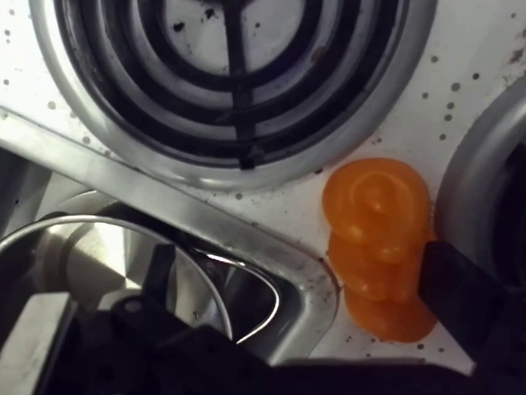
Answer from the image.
What's your best estimate of how long the plastic bread @ (375, 246) is? (in meters) Just the number. -> 0.070
camera to the plastic bread @ (375, 246) distance pls
(in meters) Just the number. -> 0.157
Teleop here, how wide is the plastic bread @ (375, 246) so I can set the jaws? (in meters) Just the number. -> 0.034
